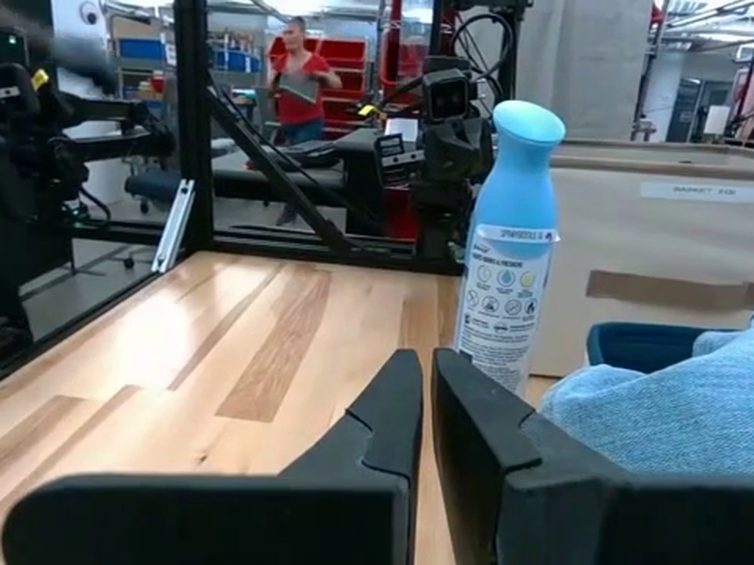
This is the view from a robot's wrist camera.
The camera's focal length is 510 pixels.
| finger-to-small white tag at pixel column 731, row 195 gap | 43 centimeters |
